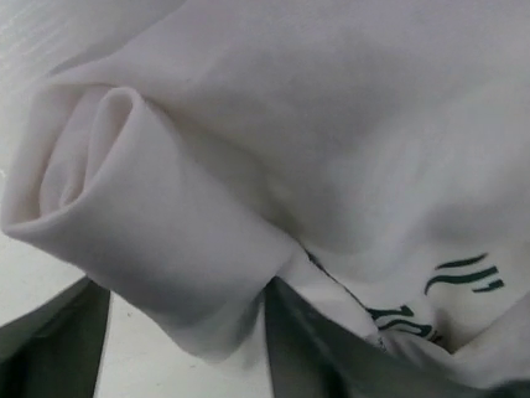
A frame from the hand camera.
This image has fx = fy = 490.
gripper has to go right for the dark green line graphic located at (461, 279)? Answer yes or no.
yes

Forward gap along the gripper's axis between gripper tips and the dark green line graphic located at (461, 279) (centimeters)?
Roughly 2.0 cm ahead of the tips.

